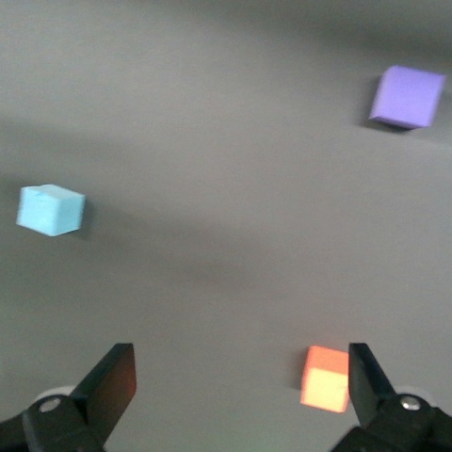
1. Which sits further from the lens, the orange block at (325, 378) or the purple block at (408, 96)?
The orange block
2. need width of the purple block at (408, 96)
7.6 centimeters
